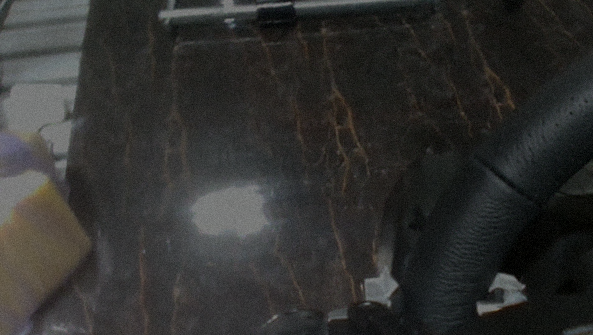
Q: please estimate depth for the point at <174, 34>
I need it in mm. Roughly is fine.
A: 575 millimeters.
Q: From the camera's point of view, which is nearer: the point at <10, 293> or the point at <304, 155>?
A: The point at <10, 293>.
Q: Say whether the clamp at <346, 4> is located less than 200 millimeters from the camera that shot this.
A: No.
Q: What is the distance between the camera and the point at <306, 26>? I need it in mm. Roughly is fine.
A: 569 millimeters.
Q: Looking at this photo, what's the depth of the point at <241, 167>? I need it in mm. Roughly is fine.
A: 473 millimeters.
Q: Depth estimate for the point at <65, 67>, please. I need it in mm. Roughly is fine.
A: 559 millimeters.
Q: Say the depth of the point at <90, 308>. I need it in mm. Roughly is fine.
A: 413 millimeters.
